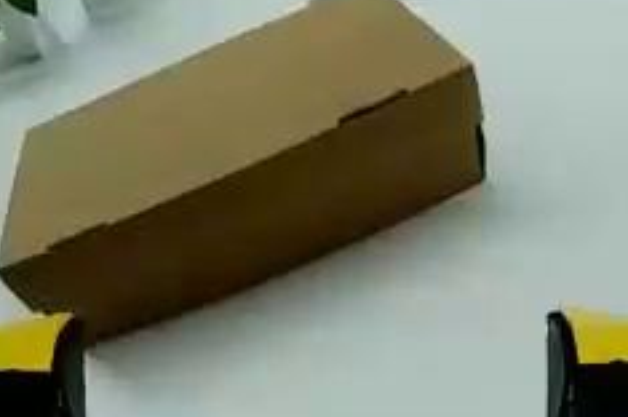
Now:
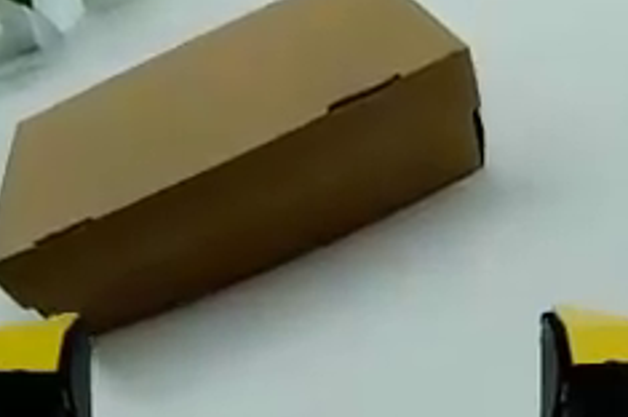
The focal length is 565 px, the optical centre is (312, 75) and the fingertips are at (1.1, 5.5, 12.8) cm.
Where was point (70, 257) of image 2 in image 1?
[80, 262]
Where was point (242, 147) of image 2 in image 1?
[253, 157]
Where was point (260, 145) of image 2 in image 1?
[271, 155]
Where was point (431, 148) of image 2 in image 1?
[434, 161]
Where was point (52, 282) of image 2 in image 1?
[60, 286]
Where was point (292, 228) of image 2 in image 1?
[298, 237]
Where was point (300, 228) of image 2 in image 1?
[306, 237]
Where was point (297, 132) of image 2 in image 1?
[308, 143]
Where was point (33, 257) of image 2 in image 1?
[44, 262]
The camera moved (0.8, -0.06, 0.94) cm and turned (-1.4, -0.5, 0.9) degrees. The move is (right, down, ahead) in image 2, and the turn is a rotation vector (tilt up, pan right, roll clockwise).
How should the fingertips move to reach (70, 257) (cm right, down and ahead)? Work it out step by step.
Match in image 1: (80, 262)
Lens distortion: too large to triangulate
Depth ≈ 28.1 cm
Right of the camera ≈ -13.4 cm
Down from the camera ≈ 10.2 cm
From the fingertips = (right, down, depth) − fingertips = (-13.4, 10.2, 28.1) − (1.1, 5.5, 12.8) = (-14.5, 4.7, 15.3) cm
Would closing now pinch that exact spot? no
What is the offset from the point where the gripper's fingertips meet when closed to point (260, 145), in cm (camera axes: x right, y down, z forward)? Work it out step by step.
Match in image 1: (271, 155)
Lens distortion: small
Corrected for the turn = (271, 155) rotated by (1.4, 0.5, -0.9) degrees = (277, 142)
Disparity in x = 277 − 260 = 17 px
Pixels from centre = 277 − 312 = -35 px
Depth = (focal length × move right − pixels from centre × move ahead) / disparity = (565 × 0.8 − (-35) × 0.94) / 17 = (452 − (-32.9)) / 17 = 484.9 / 17 = 28.5 cm
Right of the camera = (x − centre x) × depth / focal length = (260 − 312) × 28.5 / 565 = -2.6 cm
Down from the camera = (y − centre y) × depth / focal length = (145 − 75) × 28.5 / 565 = 3.5 cm
From the fingertips = (right, down, depth) − fingertips = (-2.6, 3.5, 28.5) − (1.1, 5.5, 12.8) = (-3.7, -2.0, 15.7) cm
Would closing now pinch that exact spot? no
